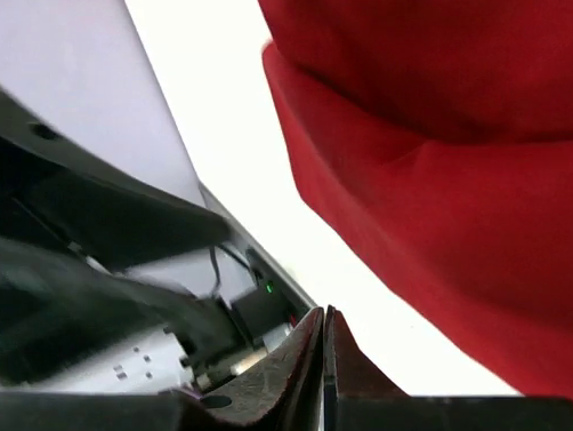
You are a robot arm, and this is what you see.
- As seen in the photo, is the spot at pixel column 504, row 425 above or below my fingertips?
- below
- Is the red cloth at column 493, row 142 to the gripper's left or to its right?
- right
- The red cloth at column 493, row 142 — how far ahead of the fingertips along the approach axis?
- 0.044 m
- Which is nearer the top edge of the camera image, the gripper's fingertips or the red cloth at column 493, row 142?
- the red cloth at column 493, row 142
